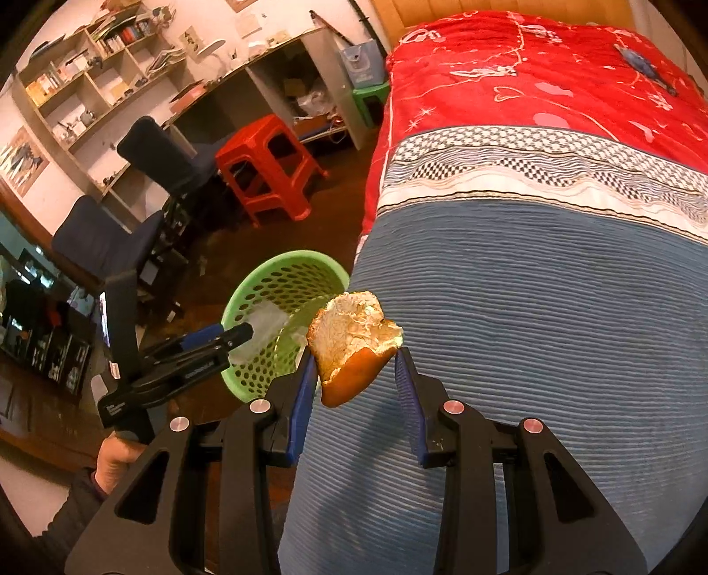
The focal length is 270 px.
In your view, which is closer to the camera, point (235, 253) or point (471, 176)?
point (471, 176)

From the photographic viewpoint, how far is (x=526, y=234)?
8.24 inches

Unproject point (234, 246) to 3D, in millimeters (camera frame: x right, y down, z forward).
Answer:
(-652, -210, 1351)

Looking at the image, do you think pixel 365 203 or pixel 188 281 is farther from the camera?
pixel 188 281

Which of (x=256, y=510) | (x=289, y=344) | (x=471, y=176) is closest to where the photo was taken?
(x=256, y=510)

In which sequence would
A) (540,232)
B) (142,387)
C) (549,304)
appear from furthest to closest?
1. (540,232)
2. (549,304)
3. (142,387)

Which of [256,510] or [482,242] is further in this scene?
[482,242]

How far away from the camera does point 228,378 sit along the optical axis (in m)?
0.39

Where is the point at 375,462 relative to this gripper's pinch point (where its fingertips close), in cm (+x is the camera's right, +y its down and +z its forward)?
(1.3, 8.9, 3.5)

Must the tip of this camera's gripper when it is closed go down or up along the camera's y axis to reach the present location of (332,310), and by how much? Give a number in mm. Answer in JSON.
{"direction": "up", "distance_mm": 25}

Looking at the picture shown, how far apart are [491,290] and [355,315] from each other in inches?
5.21

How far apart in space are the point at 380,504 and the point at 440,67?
878mm

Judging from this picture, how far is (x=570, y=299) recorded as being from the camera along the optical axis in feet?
0.54

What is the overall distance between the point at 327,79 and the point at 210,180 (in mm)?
830

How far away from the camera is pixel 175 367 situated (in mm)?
163

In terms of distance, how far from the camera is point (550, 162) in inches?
9.59

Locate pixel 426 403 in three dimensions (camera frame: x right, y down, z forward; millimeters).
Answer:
(22, 37, 78)

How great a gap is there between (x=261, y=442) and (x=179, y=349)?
0.802 feet

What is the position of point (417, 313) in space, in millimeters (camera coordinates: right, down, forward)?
(50, 22, 218)

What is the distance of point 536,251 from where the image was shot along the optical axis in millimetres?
198

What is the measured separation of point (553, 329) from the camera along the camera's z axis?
16.1 cm

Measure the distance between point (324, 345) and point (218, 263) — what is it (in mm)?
1421

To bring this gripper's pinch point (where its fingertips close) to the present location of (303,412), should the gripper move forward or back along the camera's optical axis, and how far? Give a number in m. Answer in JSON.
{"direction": "back", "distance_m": 0.048}

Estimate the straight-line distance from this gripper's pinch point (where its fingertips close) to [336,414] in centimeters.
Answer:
10.3

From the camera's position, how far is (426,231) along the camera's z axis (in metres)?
0.26

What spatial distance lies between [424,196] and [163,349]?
0.34 m

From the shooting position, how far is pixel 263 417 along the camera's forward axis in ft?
0.23
